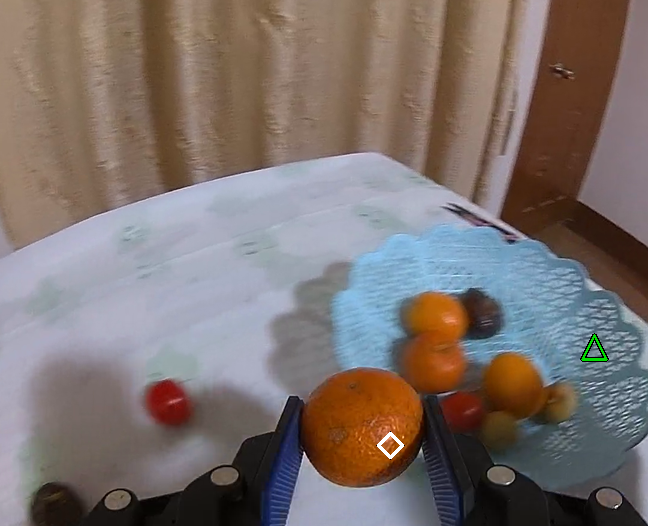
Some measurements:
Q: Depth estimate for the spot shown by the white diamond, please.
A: around 9.3 cm
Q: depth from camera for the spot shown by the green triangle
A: around 21.1 cm
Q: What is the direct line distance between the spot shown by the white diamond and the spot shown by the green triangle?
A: around 21.4 cm
